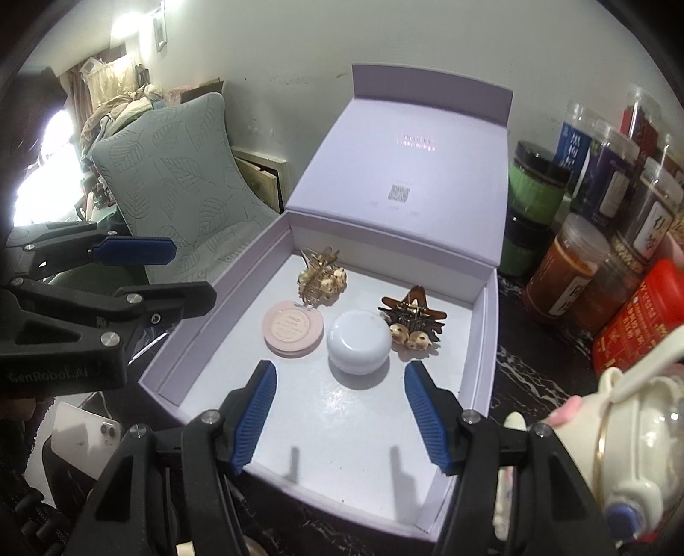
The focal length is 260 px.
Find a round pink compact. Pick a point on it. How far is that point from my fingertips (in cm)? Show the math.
Where the fingertips would meet: pixel (342, 368), depth ≈ 12.9 cm
Round pink compact: pixel (290, 327), depth ≈ 22.7 cm
Forward = object depth - fingertip depth = 22.7 - 12.9 = 9.8 cm
Right of the fingertips ≈ -4.4 cm
Down from the fingertips ≈ -0.9 cm
Distance = √(forward² + right² + down²) = √(9.8² + (-4.4)² + (-0.9)²) = 10.8 cm
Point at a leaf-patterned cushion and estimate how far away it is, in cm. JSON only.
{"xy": [169, 170], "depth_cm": 57.0}
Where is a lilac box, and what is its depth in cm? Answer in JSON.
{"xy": [402, 188], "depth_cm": 24.4}
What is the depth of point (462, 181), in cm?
23.3
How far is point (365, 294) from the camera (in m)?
0.265
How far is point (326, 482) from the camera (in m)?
0.155
